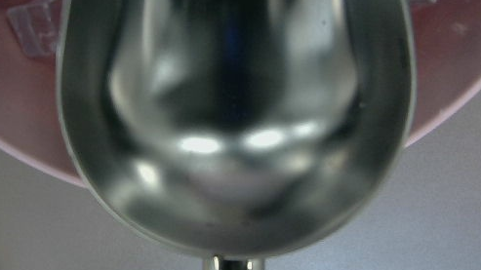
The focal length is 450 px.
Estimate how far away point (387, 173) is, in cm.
13.6
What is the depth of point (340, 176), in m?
0.135
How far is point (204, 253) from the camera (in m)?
0.124
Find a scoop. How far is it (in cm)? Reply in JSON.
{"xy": [235, 88], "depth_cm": 13.8}
